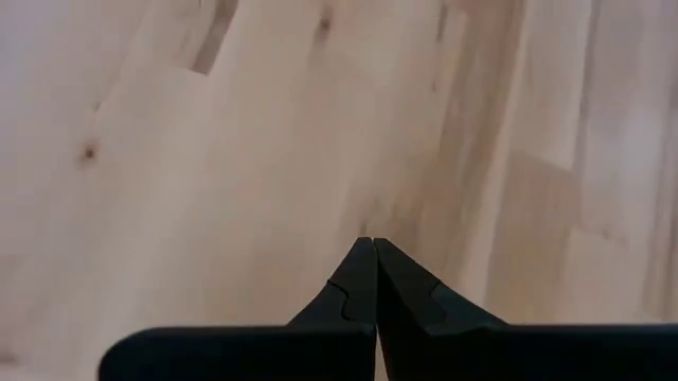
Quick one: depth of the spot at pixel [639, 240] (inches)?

8.4

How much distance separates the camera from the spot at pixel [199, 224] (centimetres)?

16.9

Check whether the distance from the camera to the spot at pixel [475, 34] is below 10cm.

no

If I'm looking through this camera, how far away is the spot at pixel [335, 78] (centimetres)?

19.6

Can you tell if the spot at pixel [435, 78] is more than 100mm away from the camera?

yes

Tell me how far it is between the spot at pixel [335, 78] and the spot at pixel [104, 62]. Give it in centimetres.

12.0

